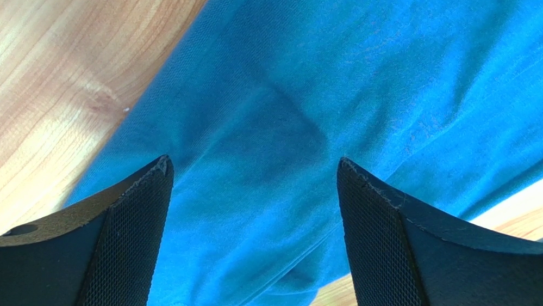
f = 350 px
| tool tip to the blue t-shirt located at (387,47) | 3 inches |
